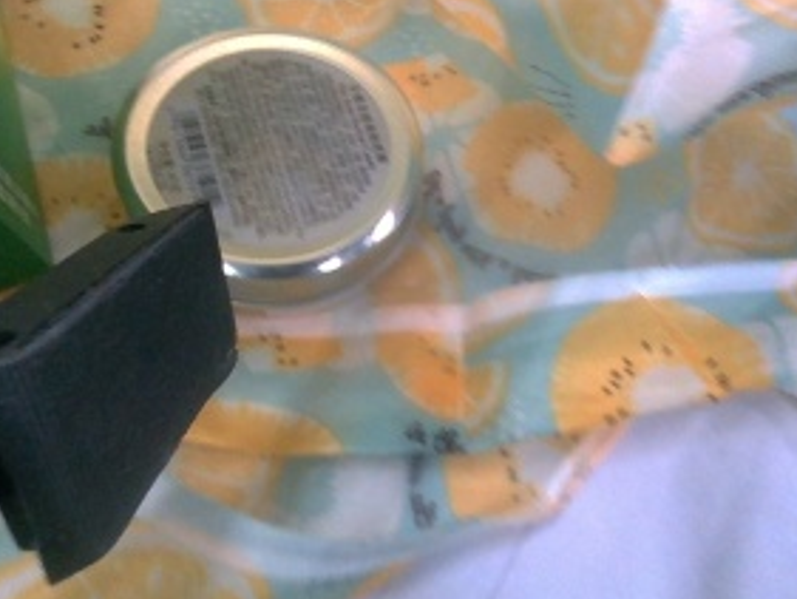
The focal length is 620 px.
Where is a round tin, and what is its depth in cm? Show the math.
Location: (270, 132)
Opposite edges: (168, 58), (388, 259)
Apparent size = √((388 - 168)² + (259 - 58)²) = 298 px
Real size ≈ 7.2 cm
Distance from the camera = focal length · real size / apparent size = 620 · 7.2 / 298 = 15.0 cm
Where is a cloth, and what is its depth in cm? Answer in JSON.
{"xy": [679, 83], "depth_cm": 19.3}
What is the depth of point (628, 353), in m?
0.143
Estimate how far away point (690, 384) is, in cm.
14.0
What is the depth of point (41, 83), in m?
0.156
